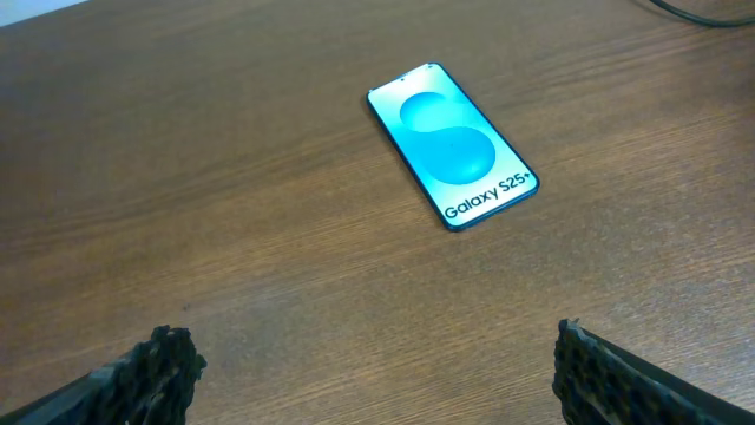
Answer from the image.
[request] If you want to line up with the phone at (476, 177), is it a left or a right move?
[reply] The phone at (476, 177)? right.
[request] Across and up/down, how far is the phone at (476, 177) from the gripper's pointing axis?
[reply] It's 0.072 m to the right and 0.028 m down.
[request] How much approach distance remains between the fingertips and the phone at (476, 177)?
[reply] 0.193 m ahead.
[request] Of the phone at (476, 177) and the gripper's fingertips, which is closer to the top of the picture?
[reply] The phone at (476, 177) is nearer the top of the picture than the gripper's fingertips.
